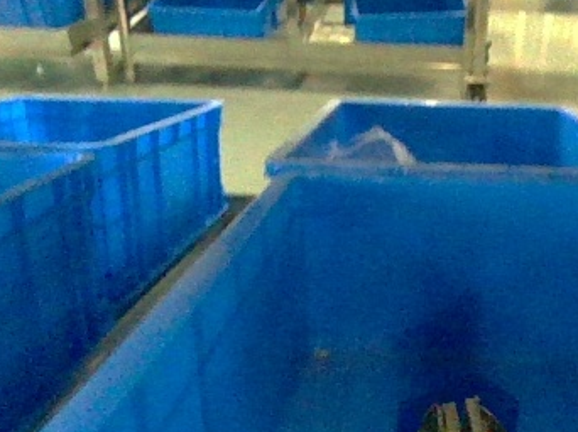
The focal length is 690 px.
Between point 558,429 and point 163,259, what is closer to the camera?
point 558,429

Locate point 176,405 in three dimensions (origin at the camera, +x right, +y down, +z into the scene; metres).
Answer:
(-0.044, 0.076, 0.274)

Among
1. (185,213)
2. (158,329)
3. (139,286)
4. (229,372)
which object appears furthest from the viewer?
(185,213)

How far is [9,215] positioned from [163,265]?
33.6cm

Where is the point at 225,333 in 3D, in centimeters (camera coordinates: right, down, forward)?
(-3.1, 5.9, 34.5)

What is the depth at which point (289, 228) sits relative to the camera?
0.519m

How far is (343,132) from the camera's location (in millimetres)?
983

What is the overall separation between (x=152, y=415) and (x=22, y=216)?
0.995ft

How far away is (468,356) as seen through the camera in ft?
1.851

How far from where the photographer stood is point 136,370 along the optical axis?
24.4cm

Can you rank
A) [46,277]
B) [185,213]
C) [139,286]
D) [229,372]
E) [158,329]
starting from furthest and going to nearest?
[185,213]
[139,286]
[46,277]
[229,372]
[158,329]

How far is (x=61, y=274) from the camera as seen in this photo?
0.568 m

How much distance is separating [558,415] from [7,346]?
394mm

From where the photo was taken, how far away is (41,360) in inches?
20.82

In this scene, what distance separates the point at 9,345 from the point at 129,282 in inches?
9.98

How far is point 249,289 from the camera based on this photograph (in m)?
0.395

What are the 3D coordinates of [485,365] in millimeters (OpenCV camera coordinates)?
(165, 126, 549)

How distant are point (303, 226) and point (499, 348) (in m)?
0.197

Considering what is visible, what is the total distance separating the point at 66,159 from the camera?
0.638 metres

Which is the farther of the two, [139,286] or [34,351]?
[139,286]

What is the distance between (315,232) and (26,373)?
235 mm

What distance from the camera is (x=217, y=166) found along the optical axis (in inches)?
40.64

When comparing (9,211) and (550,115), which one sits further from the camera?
(550,115)
